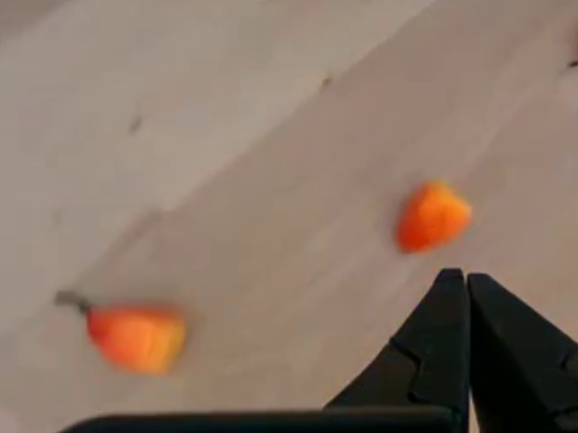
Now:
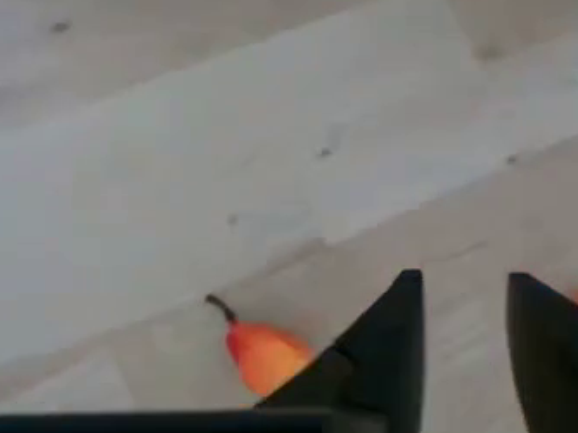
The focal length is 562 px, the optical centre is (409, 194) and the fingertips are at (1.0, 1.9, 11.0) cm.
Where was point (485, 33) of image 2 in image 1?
out of view
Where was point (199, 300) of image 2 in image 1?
[51, 300]
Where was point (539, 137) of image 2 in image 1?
[346, 54]
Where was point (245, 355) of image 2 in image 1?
[109, 340]
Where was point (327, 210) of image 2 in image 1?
[153, 181]
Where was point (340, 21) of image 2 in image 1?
out of view
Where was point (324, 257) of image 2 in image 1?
[164, 227]
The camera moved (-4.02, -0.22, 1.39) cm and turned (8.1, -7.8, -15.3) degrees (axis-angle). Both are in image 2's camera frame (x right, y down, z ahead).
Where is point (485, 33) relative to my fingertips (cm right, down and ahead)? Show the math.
Same point in image 1: out of view, so can't triangulate
Estimated depth ≈ 25.9 cm
Right of the camera = (x - centre x) × depth / focal length = (485 - 409) × 25.9 / 562 = 3.5 cm
Down from the camera = (y - centre y) × depth / focal length = (33 - 194) × 25.9 / 562 = -7.4 cm
Offset = (right, down, depth) - fingertips = (3.5, -7.4, 25.9) - (1.0, 1.9, 11.0) = (2.5, -9.3, 14.9) cm
If I closed now, would that point be between the fingertips? no
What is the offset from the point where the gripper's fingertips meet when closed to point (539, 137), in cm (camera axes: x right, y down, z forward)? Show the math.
Same point in image 1: (346, 54)
Lens distortion: small
Without the rotation = (346, 54) rotated by (-8.1, 7.8, 15.3) degrees = (450, 134)
Disparity in x = 450 - 539 = -89 px
Pixels from centre = 450 - 409 = 41 px
Depth = (focal length × move right - pixels from centre × move ahead) / disparity = (562 × (-4.02) - 41 × 1.39) / (-89) = (-2259.24 - 56.99) / (-89) = -2316.23 / (-89) = 26.0 cm
Right of the camera = (x - centre x) × depth / focal length = (539 - 409) × 26.0 / 562 = 6.0 cm
Down from the camera = (y - centre y) × depth / focal length = (137 - 194) × 26.0 / 562 = -2.6 cm
Offset = (right, down, depth) - fingertips = (6.0, -2.6, 26.0) - (1.0, 1.9, 11.0) = (5.0, -4.5, 15.0) cm
If I closed now, would that point be between the fingertips? no
